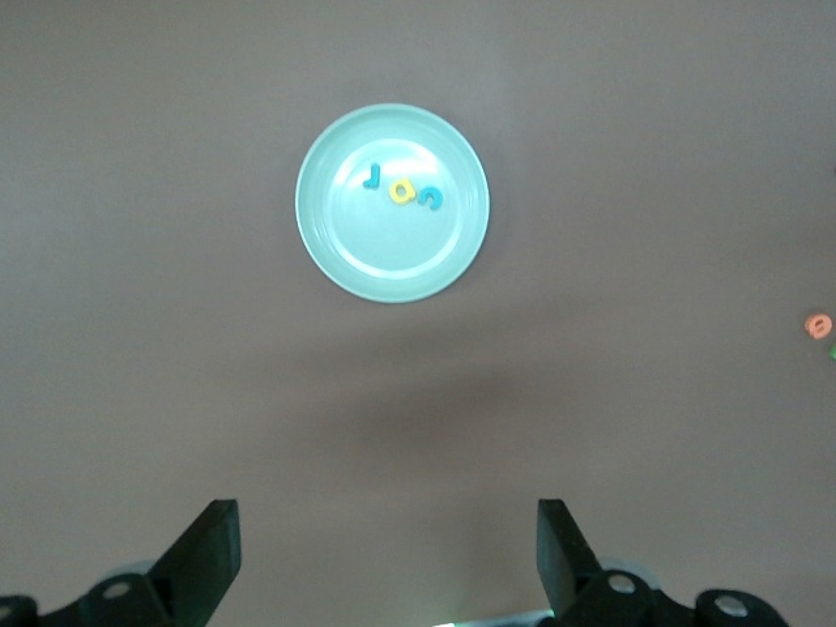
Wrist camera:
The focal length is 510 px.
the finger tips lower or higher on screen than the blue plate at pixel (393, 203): lower
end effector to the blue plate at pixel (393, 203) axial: 38.3 cm
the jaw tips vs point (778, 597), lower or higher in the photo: higher
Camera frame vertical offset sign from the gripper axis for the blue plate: up
